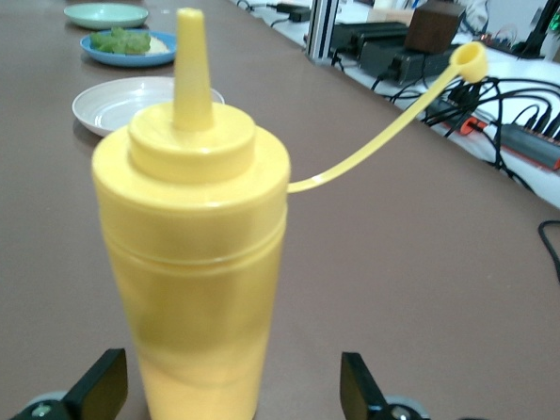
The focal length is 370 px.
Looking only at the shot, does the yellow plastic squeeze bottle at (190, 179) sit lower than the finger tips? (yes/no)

No

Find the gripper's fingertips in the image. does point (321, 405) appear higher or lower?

Lower

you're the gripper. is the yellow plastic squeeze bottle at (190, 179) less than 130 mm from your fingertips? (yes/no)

Yes

